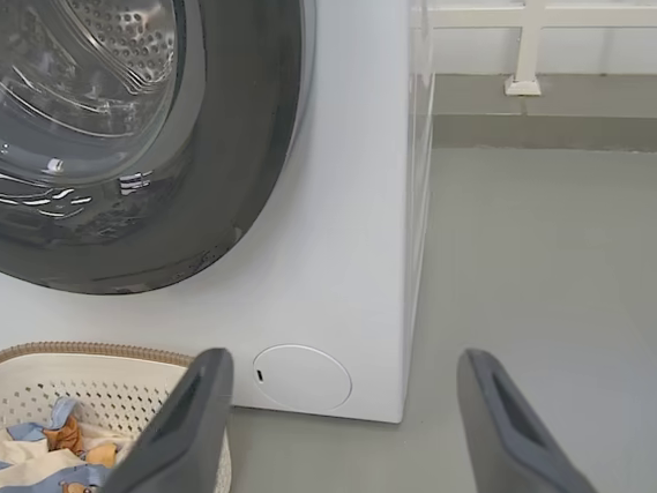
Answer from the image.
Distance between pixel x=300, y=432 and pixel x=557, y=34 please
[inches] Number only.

39

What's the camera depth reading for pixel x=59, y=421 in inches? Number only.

22

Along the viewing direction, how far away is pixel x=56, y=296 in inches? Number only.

23

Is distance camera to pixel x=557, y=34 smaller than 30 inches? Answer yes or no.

No.

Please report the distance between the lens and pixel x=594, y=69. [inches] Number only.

48

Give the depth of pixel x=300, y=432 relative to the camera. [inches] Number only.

24

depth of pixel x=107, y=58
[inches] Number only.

18

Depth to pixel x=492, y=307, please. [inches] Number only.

30

